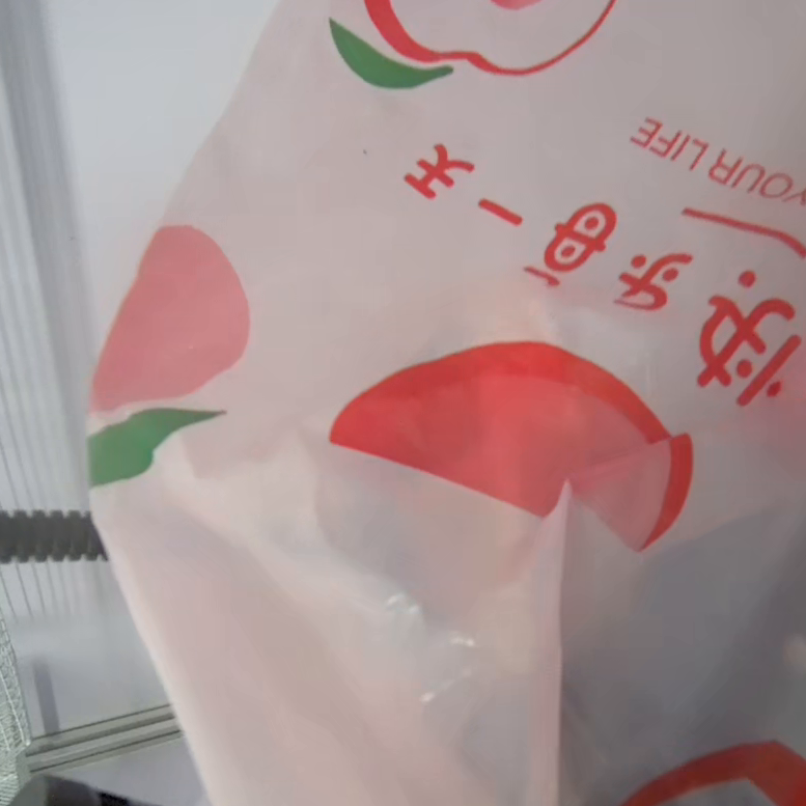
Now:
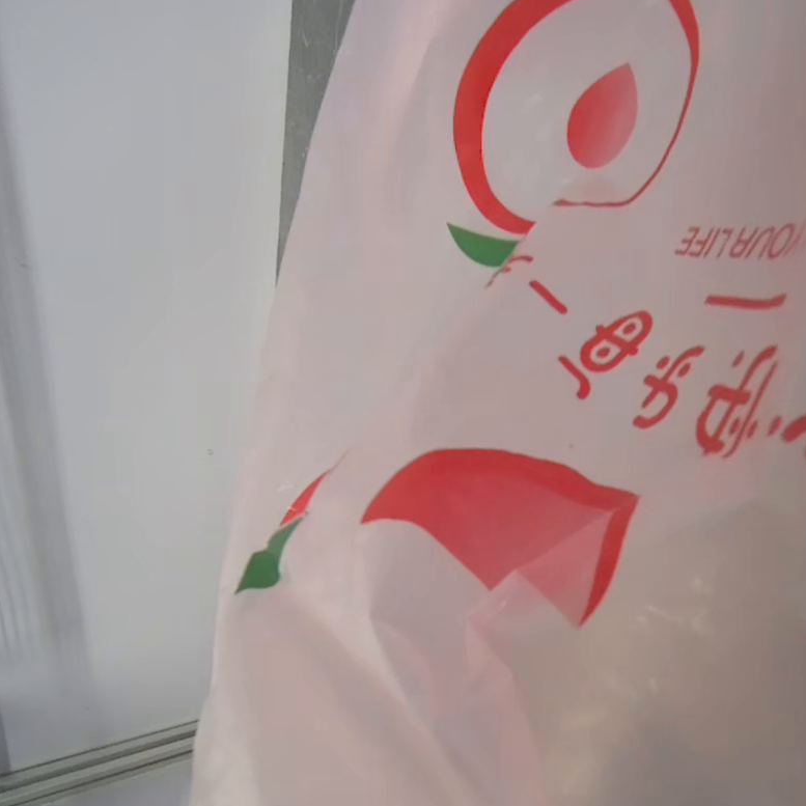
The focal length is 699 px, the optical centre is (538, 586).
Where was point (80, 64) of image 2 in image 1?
[126, 37]
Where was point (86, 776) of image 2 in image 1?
[129, 738]
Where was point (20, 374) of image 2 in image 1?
[68, 346]
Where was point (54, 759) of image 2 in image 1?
[100, 720]
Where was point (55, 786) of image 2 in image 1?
[100, 747]
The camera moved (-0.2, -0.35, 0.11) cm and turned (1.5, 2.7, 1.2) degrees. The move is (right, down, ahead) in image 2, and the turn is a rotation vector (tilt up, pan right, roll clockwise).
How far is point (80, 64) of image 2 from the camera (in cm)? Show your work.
Match in image 1: (126, 37)
Lens distortion: small, but non-square pixels can throw off triangulation
Depth ≈ 43.0 cm
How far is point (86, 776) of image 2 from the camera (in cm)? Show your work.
Match in image 1: (129, 738)
Lens distortion: small, but non-square pixels can throw off triangulation
Depth ≈ 81.8 cm
